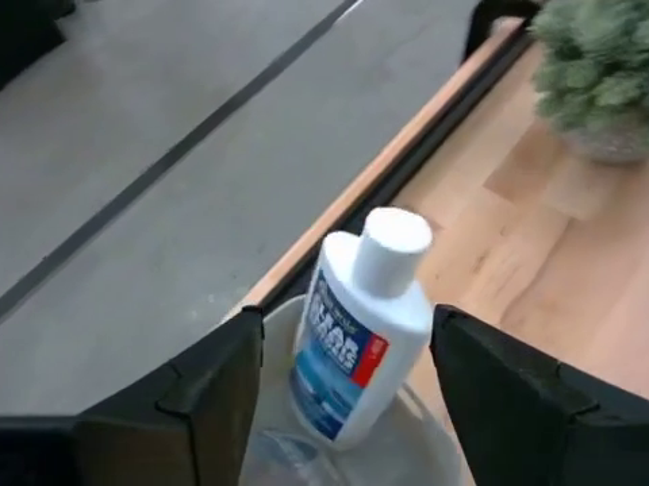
Question: I'm trying to figure out if the surface at <544, 234> or the surface at <41, 189> is closer to the camera. Which?
Options: the surface at <544, 234> | the surface at <41, 189>
Answer: the surface at <544, 234>

Question: Which is farther out, the surface at <11, 285> or the surface at <546, 135>?
Options: the surface at <11, 285> | the surface at <546, 135>
Answer: the surface at <11, 285>

Question: At what distance from the camera does the surface at <180, 243> appear?
Options: 16.2 ft | 8.8 ft | 2.6 ft | 4.8 ft
Answer: 4.8 ft

Question: Distance of the surface at <239, 88> from the lens?
Options: 14.3 ft | 9.2 ft | 22.2 ft | 5.9 ft
Answer: 5.9 ft

Question: Distance, the surface at <546, 135> to the surface at <544, 234>?
Options: 0.3 ft | 0.7 ft
Answer: 0.3 ft

Question: From the surface at <41, 189>, how far is the surface at <110, 434>?
Options: 11.3 ft | 2.1 ft | 6.5 ft | 3.7 ft
Answer: 6.5 ft

